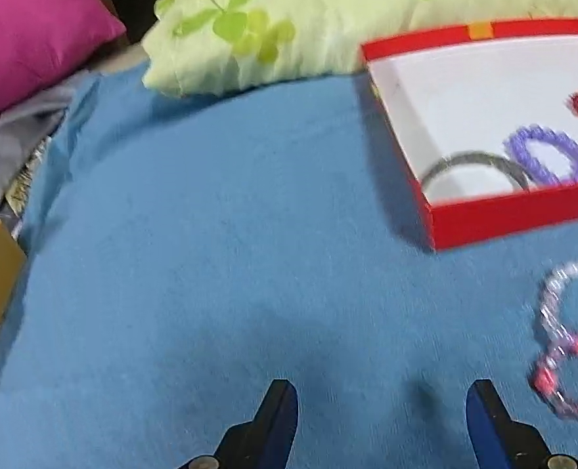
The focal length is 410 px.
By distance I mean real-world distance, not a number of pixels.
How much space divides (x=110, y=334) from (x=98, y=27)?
61.5 cm

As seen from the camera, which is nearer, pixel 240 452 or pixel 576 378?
pixel 240 452

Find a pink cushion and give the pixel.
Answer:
(18, 27)

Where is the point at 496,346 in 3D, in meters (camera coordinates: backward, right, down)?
(-0.153, 0.090, 0.048)

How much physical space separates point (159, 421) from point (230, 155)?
0.744 ft

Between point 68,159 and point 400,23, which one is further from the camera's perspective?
point 68,159

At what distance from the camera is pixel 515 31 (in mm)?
342

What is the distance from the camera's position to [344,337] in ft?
0.605

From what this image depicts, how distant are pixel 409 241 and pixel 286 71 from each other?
10.83 inches

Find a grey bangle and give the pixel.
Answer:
[475, 168]

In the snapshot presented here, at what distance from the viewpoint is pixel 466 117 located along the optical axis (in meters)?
0.270

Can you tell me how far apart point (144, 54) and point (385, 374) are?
2.093ft

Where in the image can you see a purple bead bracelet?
(547,155)

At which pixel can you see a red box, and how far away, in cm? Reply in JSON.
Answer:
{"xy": [554, 203], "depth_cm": 17.1}

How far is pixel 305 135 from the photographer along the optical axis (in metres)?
0.327

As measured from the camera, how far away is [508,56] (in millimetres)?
328

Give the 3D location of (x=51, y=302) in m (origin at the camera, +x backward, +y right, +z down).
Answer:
(-0.301, -0.208, 0.049)

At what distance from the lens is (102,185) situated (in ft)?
1.352

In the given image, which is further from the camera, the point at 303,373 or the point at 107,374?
the point at 107,374

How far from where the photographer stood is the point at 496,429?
79 millimetres

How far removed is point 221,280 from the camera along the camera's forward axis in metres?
0.240
